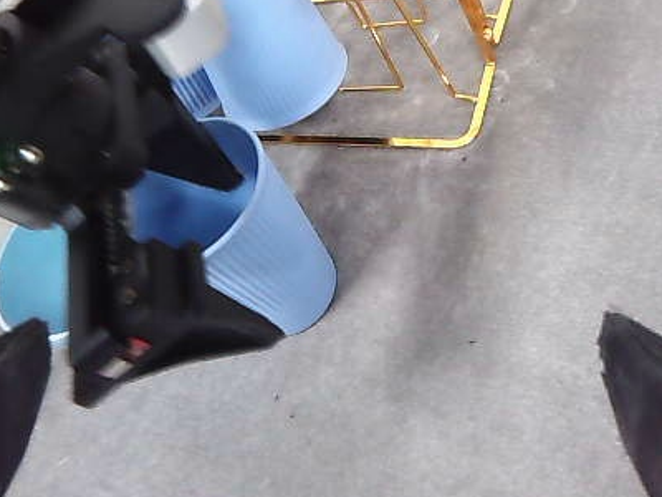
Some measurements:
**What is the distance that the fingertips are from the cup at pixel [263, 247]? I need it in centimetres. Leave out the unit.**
21.3

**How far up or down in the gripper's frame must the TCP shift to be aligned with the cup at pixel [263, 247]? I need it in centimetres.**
down by 8.5

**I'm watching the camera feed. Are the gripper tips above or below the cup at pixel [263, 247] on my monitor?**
below

